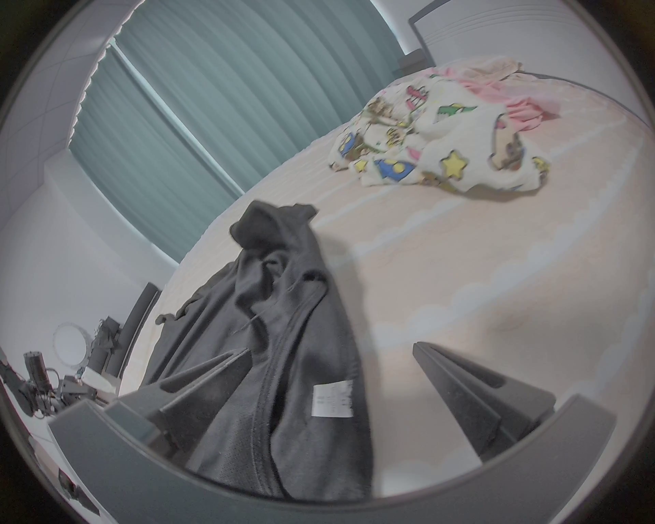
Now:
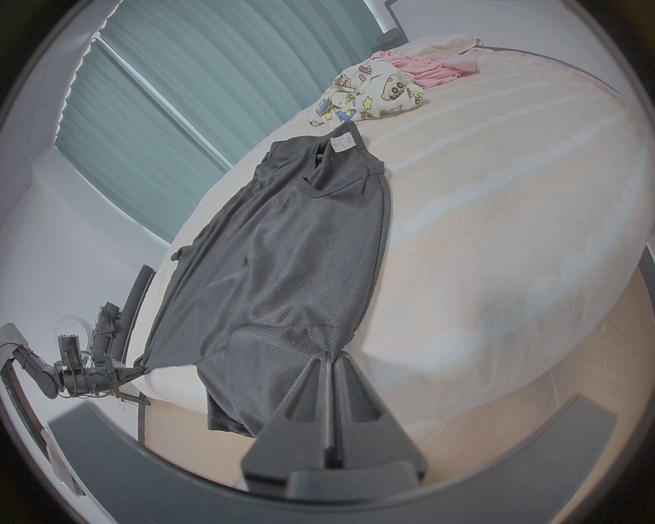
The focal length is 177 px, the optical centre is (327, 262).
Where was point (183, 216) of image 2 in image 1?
[192, 238]
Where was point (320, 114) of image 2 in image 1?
[345, 157]
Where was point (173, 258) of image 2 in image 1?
[158, 322]
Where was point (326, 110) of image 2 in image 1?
[354, 151]
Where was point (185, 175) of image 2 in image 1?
[195, 197]
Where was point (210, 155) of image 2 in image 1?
[222, 179]
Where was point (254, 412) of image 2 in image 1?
out of view
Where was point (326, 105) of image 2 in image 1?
[354, 144]
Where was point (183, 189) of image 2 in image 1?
[193, 211]
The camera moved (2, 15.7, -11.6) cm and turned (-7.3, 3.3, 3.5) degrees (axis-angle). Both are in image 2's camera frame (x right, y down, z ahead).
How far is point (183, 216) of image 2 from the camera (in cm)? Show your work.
Same point in image 1: (192, 238)
Lens distortion: too large to triangulate
Depth by eye ≈ 179.2 cm
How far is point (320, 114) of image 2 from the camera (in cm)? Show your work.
Same point in image 1: (345, 157)
Lens distortion: too large to triangulate
Depth by eye ≈ 36.3 cm
